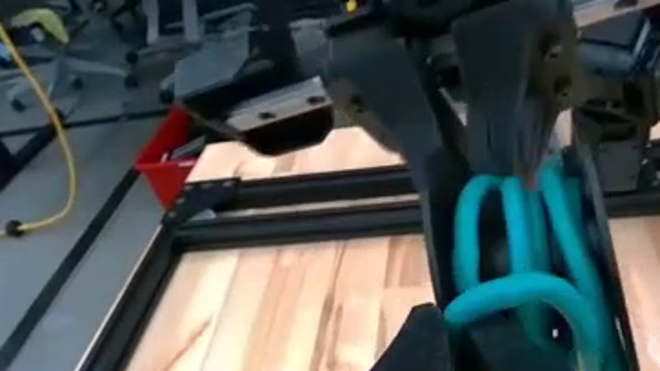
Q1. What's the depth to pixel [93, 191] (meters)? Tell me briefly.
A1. The z-distance from the camera to pixel [93, 191] is 2.388m.

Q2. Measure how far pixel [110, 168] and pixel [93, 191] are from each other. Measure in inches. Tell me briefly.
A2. Between pixel [110, 168] and pixel [93, 191], the distance is 6.3in.

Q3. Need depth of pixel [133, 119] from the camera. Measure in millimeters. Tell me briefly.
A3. The range from the camera to pixel [133, 119] is 2869mm.

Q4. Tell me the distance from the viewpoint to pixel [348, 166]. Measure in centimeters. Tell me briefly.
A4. Pixel [348, 166] is at a depth of 57.0cm.

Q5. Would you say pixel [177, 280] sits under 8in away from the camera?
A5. No

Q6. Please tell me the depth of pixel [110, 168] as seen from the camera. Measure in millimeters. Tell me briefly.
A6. The distance between the lens and pixel [110, 168] is 2515mm.

